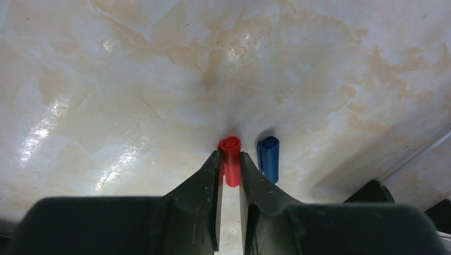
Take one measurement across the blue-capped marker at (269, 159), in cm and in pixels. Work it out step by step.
Actual size ≈ 1.4 cm
Edges: (258, 159), (278, 159)
Size in pixels = 278 − 258 = 20 px
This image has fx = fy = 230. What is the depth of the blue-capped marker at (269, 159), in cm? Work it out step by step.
Distance = focal length × actual size ÷ size in pixels = 230 × 1.4 ÷ 20 = 16.1 cm
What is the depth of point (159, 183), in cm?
16.4
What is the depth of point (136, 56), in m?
0.10
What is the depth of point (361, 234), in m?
0.04
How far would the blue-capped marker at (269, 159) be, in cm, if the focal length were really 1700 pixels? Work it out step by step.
Distance = focal length × actual size ÷ size in pixels = 1700 × 1.4 ÷ 20 = 119.0 cm
